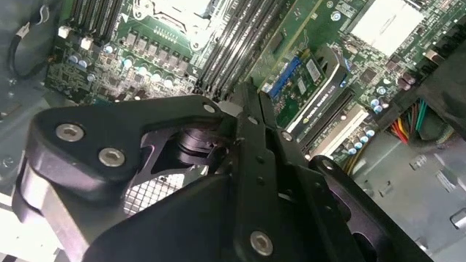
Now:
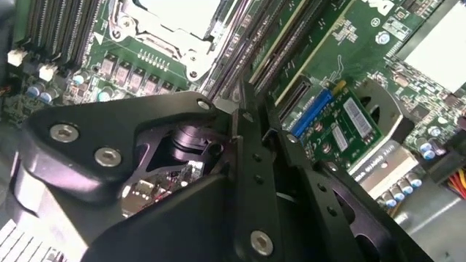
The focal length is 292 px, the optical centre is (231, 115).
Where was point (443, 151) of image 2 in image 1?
[387, 105]
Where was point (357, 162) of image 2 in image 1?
[310, 99]
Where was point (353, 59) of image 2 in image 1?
[315, 32]
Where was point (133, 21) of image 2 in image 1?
[152, 4]
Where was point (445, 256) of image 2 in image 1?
[387, 184]
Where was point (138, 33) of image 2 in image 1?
[154, 13]
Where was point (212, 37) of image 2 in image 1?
[210, 16]
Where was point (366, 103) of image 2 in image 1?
[320, 62]
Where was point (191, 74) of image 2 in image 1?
[194, 45]
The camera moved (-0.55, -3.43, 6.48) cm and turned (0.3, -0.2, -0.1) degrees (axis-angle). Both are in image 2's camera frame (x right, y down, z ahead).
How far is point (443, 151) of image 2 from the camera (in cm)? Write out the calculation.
Match in image 1: (387, 105)
Lens distortion: small
With the camera's turn undone = (387, 105) rotated by (-0.3, 0.2, 0.1) degrees = (388, 107)
Shift in x = 388 - 443 = -55 px
Pixels from centre = 388 - 231 = 157 px
Depth = (focal length × move right - pixels from centre × move ahead) / shift = (292 × (-0.55) - 157 × 6.48) / (-55) = (-160.6 - 1017.36) / (-55) = -1177.96 / (-55) = 21.4 cm
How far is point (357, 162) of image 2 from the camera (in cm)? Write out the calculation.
Match in image 1: (310, 99)
Lens distortion: small
With the camera's turn undone = (310, 99) rotated by (-0.3, 0.2, 0.1) degrees = (311, 101)
Shift in y = 101 - 162 = -61 px
Pixels from centre = 101 - 115 = -14 px
Depth = (focal length × move down - pixels from centre × move ahead) / shift = (292 × (-3.43) - (-14) × 6.48) / (-61) = (-1001.56 - (-90.72)) / (-61) = -910.84 / (-61) = 14.9 cm
